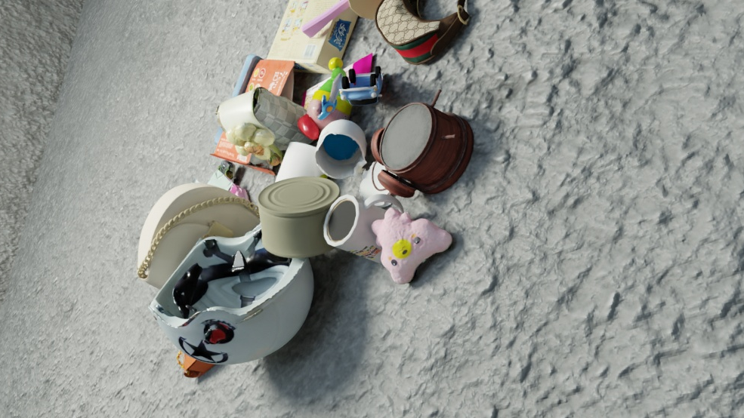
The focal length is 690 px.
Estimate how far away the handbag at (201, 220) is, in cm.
123.9
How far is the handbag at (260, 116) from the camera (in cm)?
122.0
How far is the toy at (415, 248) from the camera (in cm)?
90.7
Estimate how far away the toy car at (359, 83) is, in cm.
108.1
